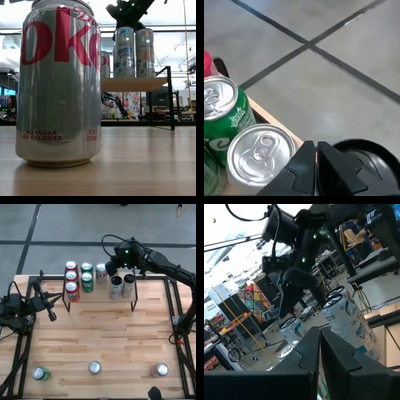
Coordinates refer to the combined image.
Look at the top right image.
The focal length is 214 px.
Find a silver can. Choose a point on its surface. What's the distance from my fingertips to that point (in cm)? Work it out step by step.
Where the fingertips would meet: pixel (319, 152), depth ≈ 10.9 cm
Silver can: pixel (260, 153), depth ≈ 16.9 cm
Ahead = object depth - fingertip depth = 16.9 - 10.9 = 6.0 cm
Right of the fingertips ≈ -4.1 cm
Down from the fingertips ≈ 1.1 cm
Straight-line distance = √(ahead² + right² + down²) = √(6.0² + (-4.1)² + 1.1²) = 7.3 cm
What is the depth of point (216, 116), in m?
0.189
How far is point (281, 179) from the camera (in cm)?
6.7
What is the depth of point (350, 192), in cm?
6.0
